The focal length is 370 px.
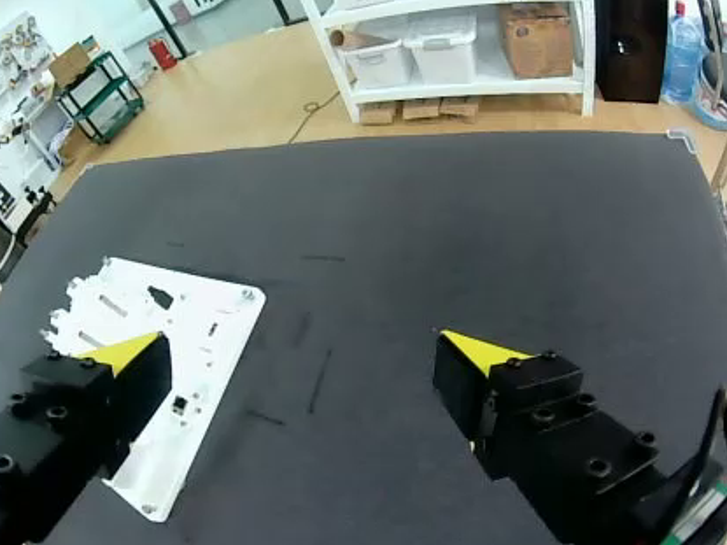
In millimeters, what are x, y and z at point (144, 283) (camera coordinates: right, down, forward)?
(-275, 22, 414)

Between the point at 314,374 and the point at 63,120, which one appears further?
the point at 63,120

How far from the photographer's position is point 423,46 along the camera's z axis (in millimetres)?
1202

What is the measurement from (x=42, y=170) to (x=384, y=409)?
4.05 m

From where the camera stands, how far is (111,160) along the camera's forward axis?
2272 mm

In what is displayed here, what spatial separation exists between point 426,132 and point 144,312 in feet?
4.38

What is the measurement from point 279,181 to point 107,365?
0.41 metres

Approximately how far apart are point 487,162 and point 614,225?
15.3 cm

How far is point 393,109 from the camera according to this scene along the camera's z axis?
5.039 ft

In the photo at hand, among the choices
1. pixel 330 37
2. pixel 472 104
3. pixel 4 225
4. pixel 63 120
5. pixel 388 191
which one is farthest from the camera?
pixel 63 120

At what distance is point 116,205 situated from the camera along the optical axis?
21.91 inches

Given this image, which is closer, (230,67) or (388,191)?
(388,191)

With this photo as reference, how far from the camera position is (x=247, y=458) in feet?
0.90

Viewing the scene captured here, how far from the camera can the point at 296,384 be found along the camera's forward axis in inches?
11.89

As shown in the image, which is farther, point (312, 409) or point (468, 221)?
point (468, 221)

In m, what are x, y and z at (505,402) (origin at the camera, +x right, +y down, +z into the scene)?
(0.032, 0.030, 0.077)

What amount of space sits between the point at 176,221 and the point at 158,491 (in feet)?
1.19

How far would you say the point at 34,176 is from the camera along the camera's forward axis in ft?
8.16

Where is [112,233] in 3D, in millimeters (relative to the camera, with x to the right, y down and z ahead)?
(-411, -50, 511)

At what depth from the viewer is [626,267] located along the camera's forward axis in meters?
0.26

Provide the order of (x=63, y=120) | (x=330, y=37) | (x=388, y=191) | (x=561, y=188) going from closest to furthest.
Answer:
1. (x=561, y=188)
2. (x=388, y=191)
3. (x=330, y=37)
4. (x=63, y=120)

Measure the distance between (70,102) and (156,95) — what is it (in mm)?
841

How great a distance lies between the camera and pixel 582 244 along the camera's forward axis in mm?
290
